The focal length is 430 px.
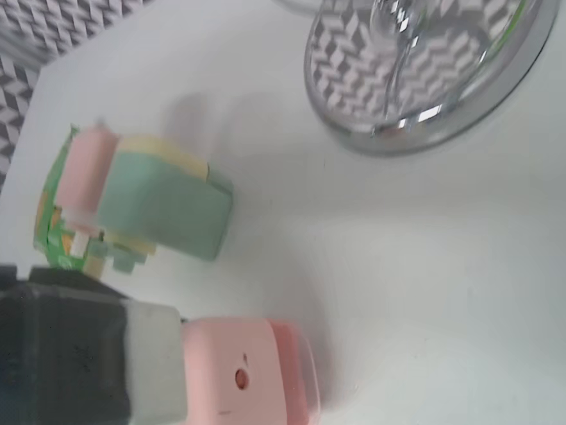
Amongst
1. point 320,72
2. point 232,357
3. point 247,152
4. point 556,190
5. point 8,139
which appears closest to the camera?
point 232,357

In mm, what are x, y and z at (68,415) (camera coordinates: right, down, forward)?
(-45, 40, 85)

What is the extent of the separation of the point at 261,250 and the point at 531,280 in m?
0.147

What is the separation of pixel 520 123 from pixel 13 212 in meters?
0.609

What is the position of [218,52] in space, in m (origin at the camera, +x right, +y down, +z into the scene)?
(-0.058, -0.131, 0.377)

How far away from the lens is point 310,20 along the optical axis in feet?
1.071

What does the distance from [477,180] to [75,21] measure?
1.978 feet

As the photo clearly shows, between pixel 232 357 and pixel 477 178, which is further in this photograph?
pixel 477 178

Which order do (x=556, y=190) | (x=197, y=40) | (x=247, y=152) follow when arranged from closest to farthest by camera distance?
(x=556, y=190) → (x=247, y=152) → (x=197, y=40)

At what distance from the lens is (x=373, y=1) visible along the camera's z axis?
0.886 feet

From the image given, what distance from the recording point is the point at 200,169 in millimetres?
293

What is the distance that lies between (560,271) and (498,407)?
0.195 ft

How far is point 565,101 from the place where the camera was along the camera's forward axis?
21.4 centimetres

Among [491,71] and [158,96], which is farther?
[158,96]

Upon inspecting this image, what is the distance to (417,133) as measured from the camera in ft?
0.788

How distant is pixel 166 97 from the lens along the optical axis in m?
0.403

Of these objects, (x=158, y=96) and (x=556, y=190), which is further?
(x=158, y=96)

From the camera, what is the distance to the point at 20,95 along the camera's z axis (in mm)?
695

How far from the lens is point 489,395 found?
19.2 centimetres

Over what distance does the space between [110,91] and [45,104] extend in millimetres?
197

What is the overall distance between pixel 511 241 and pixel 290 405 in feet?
0.401

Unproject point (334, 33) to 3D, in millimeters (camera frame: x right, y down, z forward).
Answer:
(32, -106, 281)

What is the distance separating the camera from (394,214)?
241 mm
